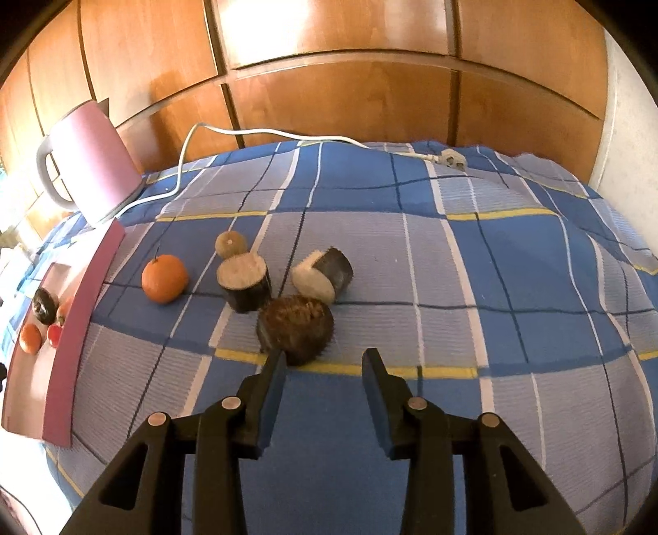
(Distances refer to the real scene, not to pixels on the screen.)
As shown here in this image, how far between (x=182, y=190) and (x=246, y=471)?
1.238 ft

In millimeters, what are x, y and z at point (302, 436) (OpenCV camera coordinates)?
(-10, 76, 113)

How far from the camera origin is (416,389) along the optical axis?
123 millimetres

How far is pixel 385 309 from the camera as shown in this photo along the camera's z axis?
0.528 ft

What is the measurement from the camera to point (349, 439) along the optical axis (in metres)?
0.11

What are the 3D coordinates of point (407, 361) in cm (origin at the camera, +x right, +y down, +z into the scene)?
(4.8, 4.2, 13.5)

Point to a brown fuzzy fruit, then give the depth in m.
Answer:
(296, 327), 0.133 m

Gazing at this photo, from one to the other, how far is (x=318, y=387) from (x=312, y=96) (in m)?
0.42

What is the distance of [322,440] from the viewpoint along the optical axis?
0.366 ft

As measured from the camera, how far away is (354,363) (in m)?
0.14

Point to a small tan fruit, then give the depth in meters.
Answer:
(230, 244), 0.196 meters

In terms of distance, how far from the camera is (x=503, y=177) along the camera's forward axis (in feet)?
0.88

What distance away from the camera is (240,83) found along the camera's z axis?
31.8cm

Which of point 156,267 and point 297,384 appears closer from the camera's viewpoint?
point 297,384

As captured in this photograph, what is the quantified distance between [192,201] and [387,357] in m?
0.31

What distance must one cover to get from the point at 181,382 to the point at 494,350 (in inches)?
7.93

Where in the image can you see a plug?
(452, 159)

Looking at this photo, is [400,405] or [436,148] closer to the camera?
[400,405]

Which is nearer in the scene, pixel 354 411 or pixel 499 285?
pixel 354 411

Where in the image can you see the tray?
[82, 305]

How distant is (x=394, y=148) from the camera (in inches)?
13.11
